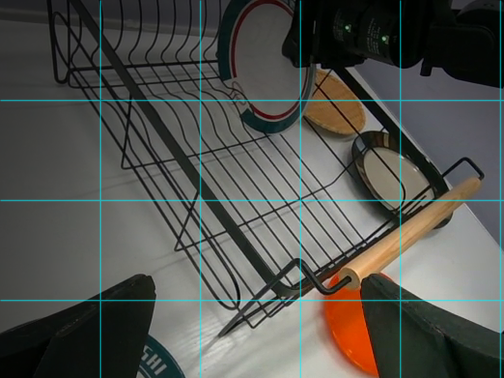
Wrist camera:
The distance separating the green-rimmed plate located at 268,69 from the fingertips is 44 cm.
